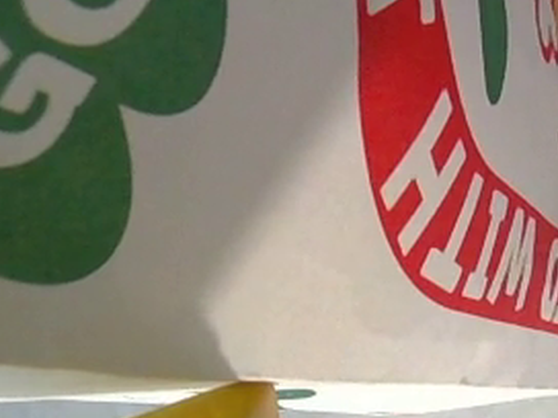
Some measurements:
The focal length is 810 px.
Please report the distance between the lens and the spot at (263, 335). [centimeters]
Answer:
8.8 cm.
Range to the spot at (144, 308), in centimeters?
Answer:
7.4 cm.
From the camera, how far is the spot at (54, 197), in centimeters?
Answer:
6.8 cm.
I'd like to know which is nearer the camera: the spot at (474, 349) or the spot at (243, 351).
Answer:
The spot at (243, 351).
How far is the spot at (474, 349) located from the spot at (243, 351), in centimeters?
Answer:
6.6 cm.
